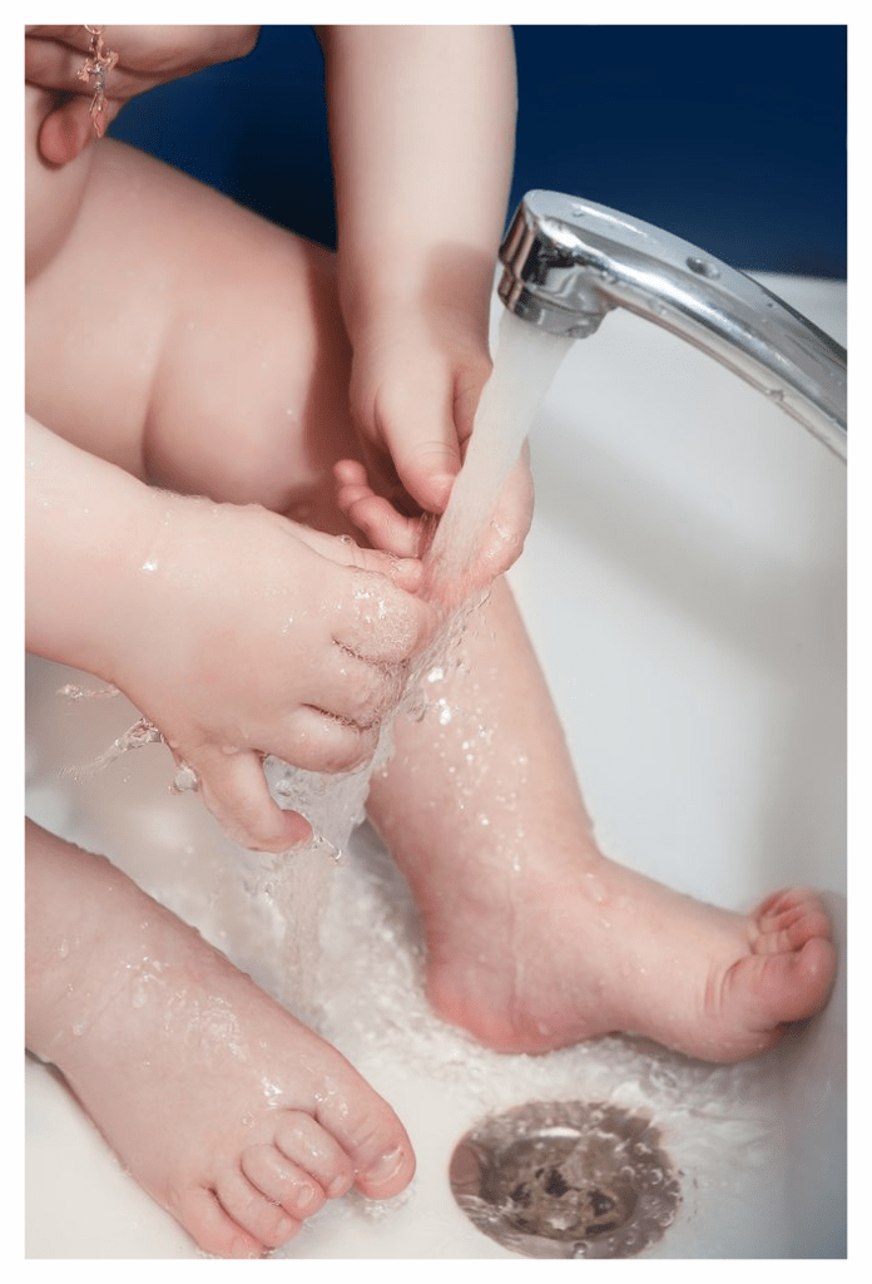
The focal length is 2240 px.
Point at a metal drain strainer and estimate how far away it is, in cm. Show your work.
Pixel: (566, 1181)
Endpoints: (451, 1169), (679, 1191)
Size in the image = √((679 - 451)² + (1191 - 1169)²) = 229 px
Real size ≈ 7.0 cm
Depth = focal length · real size / size in the image = 2240 · 7.0 / 229 = 68.5 cm
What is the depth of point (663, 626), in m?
0.802
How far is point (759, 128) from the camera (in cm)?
82.2
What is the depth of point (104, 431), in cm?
75.1
